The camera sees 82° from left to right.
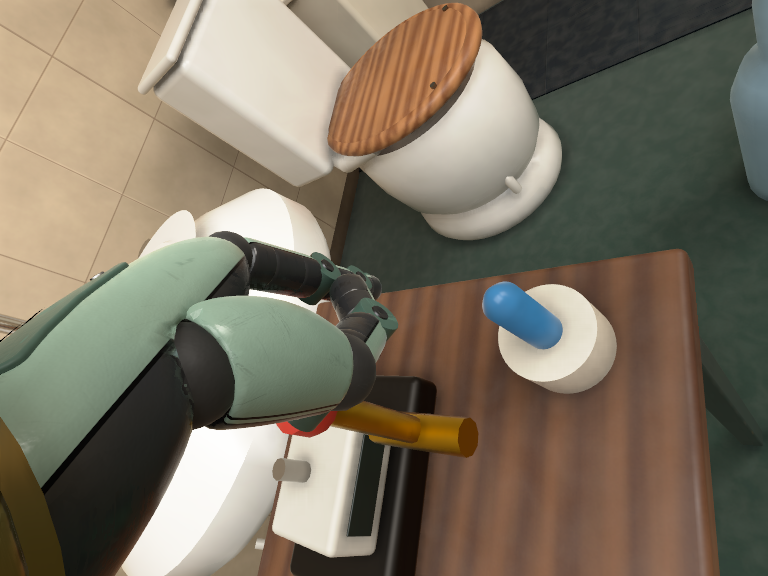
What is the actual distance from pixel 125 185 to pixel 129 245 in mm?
192

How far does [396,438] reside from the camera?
25.0cm

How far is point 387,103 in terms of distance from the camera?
3.875 feet

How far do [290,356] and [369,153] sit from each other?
1195 mm

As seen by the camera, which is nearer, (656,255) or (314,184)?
(656,255)

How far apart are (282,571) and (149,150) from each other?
1.434 metres

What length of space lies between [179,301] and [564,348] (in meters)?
0.269

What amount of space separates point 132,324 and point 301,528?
317 mm

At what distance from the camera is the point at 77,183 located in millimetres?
1306

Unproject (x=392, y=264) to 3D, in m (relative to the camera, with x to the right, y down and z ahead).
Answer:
(0.034, -0.095, 1.796)

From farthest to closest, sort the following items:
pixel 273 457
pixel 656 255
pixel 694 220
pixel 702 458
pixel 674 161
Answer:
pixel 674 161
pixel 694 220
pixel 273 457
pixel 656 255
pixel 702 458

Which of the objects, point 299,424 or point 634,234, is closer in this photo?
point 299,424

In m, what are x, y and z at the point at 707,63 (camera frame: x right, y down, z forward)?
(0.893, -0.620, 1.225)

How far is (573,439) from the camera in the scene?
1.010 feet

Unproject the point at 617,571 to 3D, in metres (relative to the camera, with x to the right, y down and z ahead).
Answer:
(0.139, 0.169, 0.265)

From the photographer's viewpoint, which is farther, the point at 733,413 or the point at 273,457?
the point at 733,413

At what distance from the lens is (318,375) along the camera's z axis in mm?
89

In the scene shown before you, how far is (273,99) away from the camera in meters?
1.216

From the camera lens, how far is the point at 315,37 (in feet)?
4.473

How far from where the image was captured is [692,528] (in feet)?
0.819

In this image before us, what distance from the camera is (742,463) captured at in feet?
2.894

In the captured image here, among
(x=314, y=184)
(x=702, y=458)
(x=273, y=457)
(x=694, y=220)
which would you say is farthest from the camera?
(x=314, y=184)

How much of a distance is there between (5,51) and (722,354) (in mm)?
1960
